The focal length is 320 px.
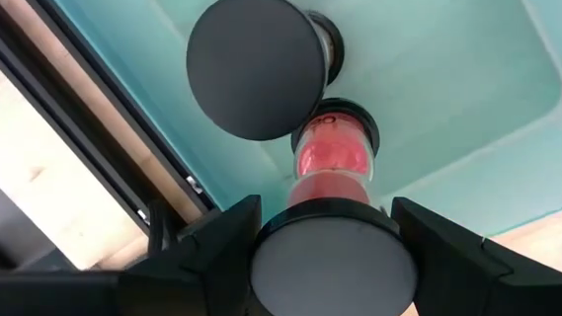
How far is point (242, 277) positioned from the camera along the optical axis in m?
0.08

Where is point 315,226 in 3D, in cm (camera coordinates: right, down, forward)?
(0.8, 1.7, 7.7)

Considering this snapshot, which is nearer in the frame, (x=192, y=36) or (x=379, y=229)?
(x=379, y=229)

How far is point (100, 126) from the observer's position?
24.5 cm

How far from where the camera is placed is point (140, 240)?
0.28 m

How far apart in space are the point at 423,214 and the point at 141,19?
8.22 inches

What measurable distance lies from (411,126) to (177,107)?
157 mm

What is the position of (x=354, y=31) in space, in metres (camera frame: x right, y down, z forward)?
(0.042, -0.073, 0.181)

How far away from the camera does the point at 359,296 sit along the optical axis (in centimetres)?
8.2

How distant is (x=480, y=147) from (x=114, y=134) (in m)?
0.26

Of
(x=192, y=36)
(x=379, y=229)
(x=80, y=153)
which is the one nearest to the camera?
(x=379, y=229)

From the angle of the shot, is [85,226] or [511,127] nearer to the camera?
[511,127]

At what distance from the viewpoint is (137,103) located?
0.23m

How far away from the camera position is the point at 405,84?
0.605 feet

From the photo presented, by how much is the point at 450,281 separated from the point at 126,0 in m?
0.23

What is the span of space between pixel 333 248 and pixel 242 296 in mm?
29

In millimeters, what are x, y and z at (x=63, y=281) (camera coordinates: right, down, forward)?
(-24, 14, 36)

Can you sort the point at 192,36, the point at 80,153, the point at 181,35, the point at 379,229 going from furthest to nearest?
the point at 80,153
the point at 181,35
the point at 192,36
the point at 379,229

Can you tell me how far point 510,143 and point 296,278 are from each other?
0.553 ft

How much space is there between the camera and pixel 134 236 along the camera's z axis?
279 mm

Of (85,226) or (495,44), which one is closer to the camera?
(495,44)

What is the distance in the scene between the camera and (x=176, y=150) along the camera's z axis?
0.23m

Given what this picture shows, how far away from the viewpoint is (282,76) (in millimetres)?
99
